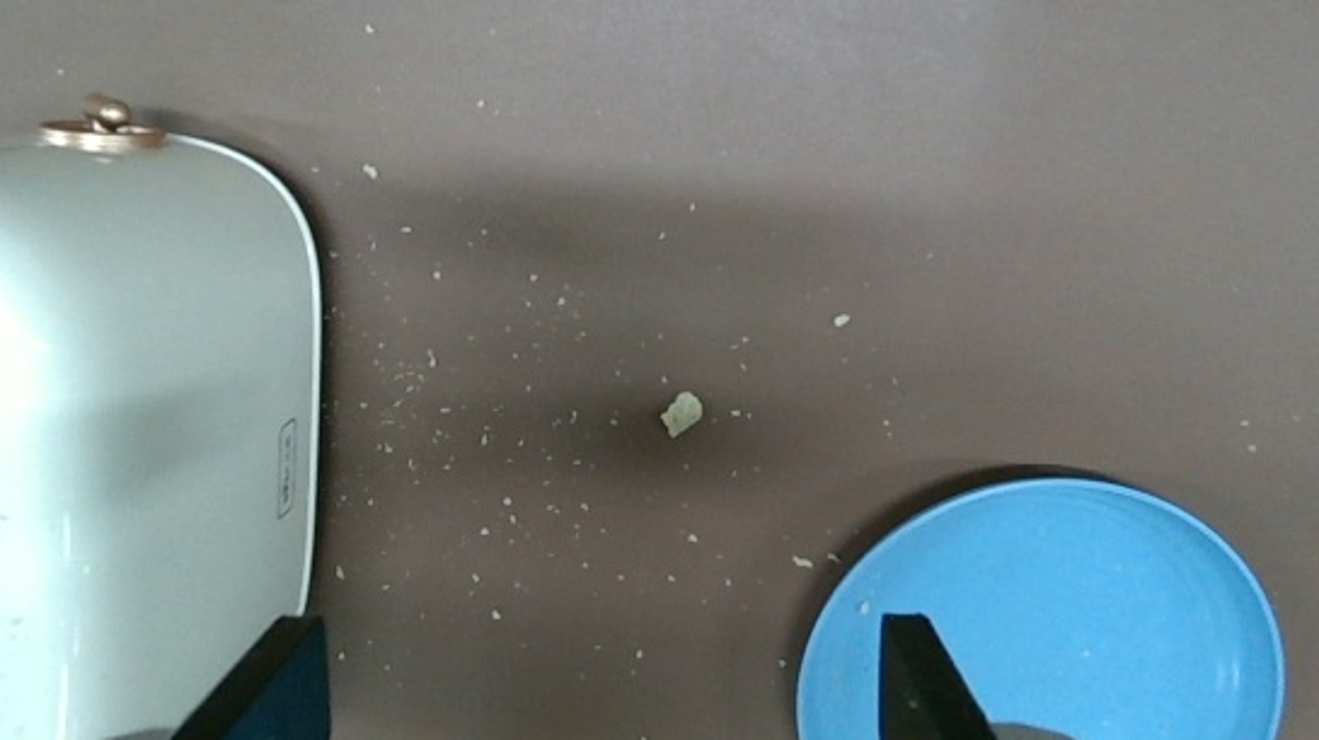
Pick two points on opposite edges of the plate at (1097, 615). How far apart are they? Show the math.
Physical size ≈ 19.4 cm
Opposite edges: (800, 681), (1276, 626)
Size in the image = √((1276 - 800)² + (681 - 626)²) = 479 px
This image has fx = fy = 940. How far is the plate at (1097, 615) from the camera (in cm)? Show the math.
Distance from the camera = focal length · physical size / size in the image = 940 · 19.4 / 479 = 38.1 cm
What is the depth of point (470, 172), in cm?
37.1
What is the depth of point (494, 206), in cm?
37.3
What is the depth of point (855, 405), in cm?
38.6
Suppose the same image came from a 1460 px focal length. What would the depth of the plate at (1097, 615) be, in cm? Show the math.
Distance from the camera = focal length · physical size / size in the image = 1460 · 19.4 / 479 = 59.1 cm
